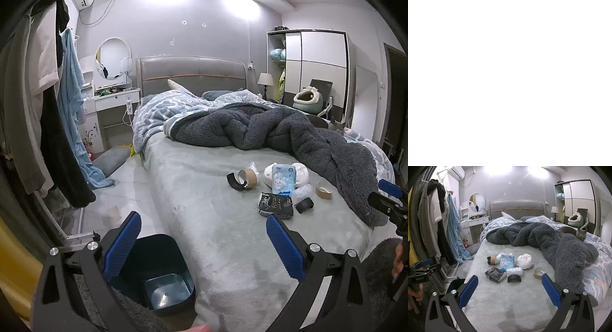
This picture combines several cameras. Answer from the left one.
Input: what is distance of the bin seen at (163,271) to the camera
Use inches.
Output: 20.5 in
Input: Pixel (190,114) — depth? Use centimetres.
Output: 60.9 cm
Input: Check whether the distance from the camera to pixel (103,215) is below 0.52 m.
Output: No
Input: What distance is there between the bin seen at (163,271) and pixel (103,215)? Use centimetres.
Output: 57.8 cm
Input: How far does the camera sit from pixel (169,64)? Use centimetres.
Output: 150.9 cm
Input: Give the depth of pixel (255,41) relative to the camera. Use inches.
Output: 74.0 in
